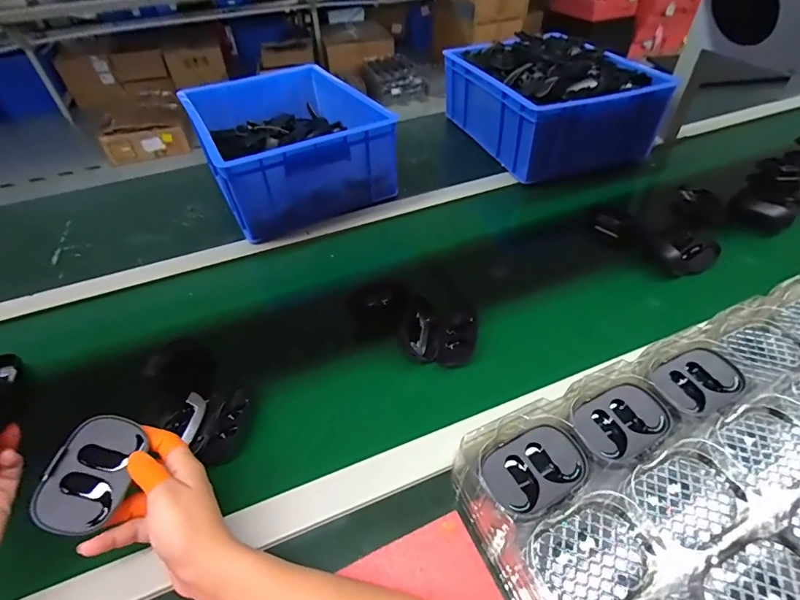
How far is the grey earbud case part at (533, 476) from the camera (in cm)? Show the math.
Opposite edges: (491, 495), (580, 446)
Physical span: about 8.6 cm
Apparent span = sqrt((580 - 491)^2 + (495 - 446)^2) = 102 px
Focal length: about 420 px
Distance = focal length * physical span / apparent span = 420 * 8.6 / 102 = 35.4 cm
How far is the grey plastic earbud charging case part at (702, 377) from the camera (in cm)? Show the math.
Opposite edges: (664, 397), (732, 363)
Physical span: about 7.5 cm
Apparent span = sqrt((732 - 664)^2 + (397 - 363)^2) = 76 px
Distance = focal length * physical span / apparent span = 420 * 7.5 / 76 = 41.4 cm
